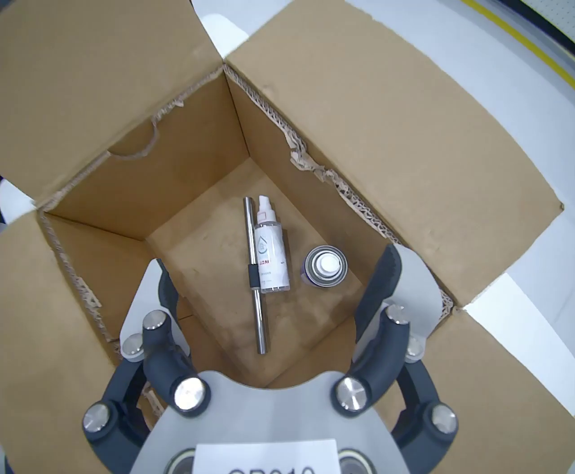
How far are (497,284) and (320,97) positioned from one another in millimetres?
370

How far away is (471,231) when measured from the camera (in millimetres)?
168

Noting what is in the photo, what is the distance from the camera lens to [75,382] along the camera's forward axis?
157 millimetres

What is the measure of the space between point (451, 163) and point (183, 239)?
0.35 metres

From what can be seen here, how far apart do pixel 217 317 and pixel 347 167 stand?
0.868 feet

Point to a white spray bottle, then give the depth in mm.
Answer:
(269, 251), 290 mm

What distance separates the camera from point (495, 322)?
0.30 metres

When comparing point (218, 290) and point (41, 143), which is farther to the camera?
point (218, 290)

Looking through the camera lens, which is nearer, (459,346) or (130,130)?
(459,346)

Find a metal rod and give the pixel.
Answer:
[252, 267]

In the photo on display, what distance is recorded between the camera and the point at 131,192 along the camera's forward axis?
257mm

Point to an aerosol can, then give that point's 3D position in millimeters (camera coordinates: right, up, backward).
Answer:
(326,265), at (51, -33, -242)

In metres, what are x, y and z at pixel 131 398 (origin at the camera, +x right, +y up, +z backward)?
(-0.050, -0.055, -0.072)

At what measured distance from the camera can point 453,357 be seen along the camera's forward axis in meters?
0.15

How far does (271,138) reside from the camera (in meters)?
0.23

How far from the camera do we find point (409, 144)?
18.5 cm

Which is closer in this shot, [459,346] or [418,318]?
[418,318]

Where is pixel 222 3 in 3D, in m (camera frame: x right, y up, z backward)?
(-0.136, 0.560, -0.476)

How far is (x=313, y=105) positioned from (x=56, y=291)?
27.2 cm

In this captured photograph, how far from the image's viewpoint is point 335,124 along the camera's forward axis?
19.0 centimetres
